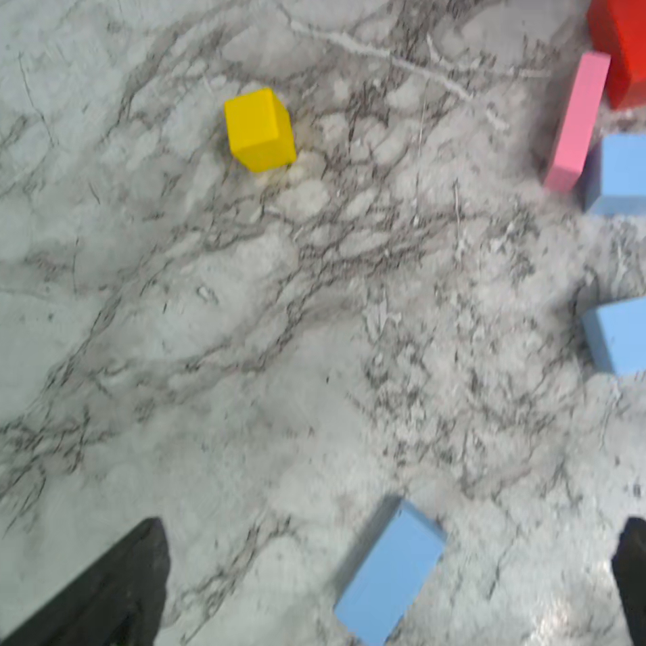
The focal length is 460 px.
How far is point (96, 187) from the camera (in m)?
0.292
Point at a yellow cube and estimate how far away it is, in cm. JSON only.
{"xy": [258, 126], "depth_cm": 25.0}
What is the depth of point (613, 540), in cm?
8.6
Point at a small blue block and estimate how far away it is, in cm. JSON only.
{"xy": [385, 586], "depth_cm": 21.9}
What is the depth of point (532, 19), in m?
0.266
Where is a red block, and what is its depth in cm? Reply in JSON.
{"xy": [628, 16], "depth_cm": 22.9}
